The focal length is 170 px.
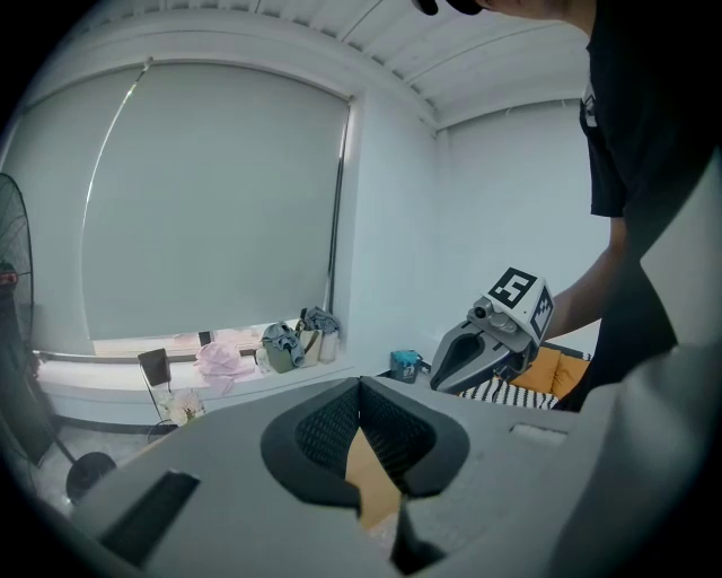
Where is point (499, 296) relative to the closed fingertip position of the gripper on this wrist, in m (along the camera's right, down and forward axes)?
(0.176, -0.045, 0.077)

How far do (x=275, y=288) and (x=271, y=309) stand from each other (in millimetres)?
156

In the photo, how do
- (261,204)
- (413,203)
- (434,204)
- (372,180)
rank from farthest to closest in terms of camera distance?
(434,204) → (413,203) → (372,180) → (261,204)

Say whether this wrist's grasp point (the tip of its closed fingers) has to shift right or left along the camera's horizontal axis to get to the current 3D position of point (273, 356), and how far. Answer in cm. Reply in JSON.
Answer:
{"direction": "left", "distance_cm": 53.1}

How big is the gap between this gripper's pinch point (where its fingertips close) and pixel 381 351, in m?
1.442

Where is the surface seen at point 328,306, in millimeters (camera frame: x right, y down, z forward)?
(-247, 133, 1375)

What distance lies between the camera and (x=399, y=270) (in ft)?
4.623

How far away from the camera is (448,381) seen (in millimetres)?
182

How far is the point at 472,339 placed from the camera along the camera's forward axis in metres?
0.211

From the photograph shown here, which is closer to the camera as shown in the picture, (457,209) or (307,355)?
(307,355)

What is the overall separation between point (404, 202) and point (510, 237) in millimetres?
965

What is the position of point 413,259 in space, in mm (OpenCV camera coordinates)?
(491, -283, 1486)

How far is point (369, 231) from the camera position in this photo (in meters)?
1.178

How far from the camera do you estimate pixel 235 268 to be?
93.1 centimetres

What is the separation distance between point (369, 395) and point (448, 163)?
220.4cm

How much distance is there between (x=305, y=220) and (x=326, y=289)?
553 mm

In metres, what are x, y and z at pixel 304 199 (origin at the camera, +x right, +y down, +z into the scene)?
(-0.395, -0.656, 1.109)

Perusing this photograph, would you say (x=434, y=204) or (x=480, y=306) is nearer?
(x=480, y=306)

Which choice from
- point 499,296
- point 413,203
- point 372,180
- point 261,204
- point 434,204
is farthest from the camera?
point 434,204

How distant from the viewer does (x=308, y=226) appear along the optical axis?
3.846 feet

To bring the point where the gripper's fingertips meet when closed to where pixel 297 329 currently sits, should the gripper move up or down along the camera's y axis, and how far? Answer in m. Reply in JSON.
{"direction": "down", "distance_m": 0.214}

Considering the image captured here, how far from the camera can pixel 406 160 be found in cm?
128.5

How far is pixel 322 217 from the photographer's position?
3.994 ft

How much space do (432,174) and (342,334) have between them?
71.34 inches

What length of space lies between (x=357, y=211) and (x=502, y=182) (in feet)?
4.467

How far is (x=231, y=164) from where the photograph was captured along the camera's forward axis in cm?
77.3
